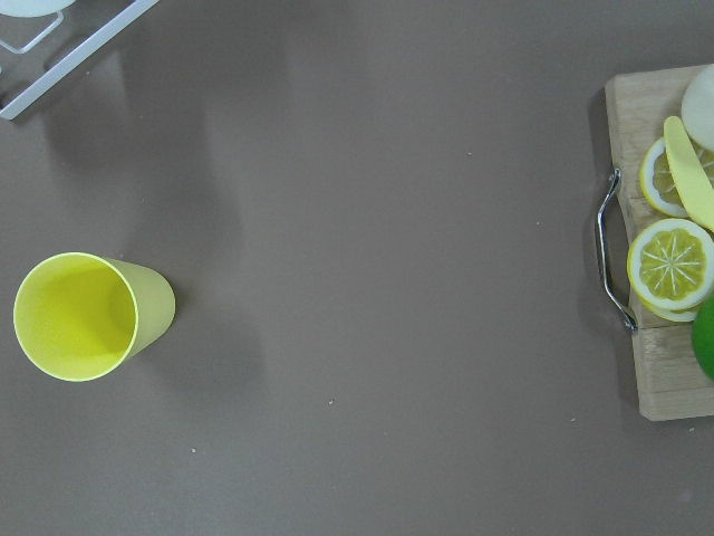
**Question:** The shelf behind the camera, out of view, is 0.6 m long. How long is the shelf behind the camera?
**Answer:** The shelf behind the camera is 0.6 m long.

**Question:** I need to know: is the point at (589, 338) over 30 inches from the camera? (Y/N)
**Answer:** N

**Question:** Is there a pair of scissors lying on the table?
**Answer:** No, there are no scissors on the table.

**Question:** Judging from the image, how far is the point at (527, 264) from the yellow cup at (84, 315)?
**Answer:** roughly 12.4 inches

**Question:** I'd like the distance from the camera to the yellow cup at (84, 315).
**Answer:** It's about 14.2 inches away.

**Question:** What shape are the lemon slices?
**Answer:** The lemon slices are round.

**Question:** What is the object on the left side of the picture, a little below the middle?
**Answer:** It is a yellow cup.

